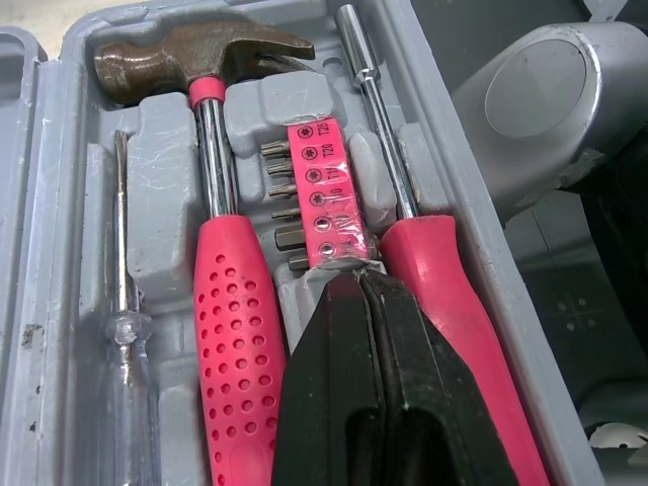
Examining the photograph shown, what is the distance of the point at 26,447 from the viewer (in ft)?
0.281

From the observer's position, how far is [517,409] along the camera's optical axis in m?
0.086

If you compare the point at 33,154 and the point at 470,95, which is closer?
the point at 33,154

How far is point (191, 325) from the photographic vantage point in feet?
0.343

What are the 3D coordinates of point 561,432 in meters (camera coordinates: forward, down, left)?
(0.086, 0.041, -0.052)

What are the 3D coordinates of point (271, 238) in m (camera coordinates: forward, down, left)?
(0.115, -0.001, 0.015)

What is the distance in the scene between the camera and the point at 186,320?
4.14 inches

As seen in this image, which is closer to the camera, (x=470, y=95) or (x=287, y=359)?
(x=287, y=359)

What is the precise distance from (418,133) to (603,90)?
0.167 meters

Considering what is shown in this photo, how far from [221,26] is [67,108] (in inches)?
2.18

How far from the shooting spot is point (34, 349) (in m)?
0.093

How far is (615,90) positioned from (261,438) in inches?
9.84

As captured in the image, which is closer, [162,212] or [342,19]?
[162,212]

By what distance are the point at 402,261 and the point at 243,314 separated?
43mm

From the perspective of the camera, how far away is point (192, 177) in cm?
11.5

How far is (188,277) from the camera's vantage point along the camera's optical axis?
107 mm

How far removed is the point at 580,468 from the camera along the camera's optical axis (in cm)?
8.3
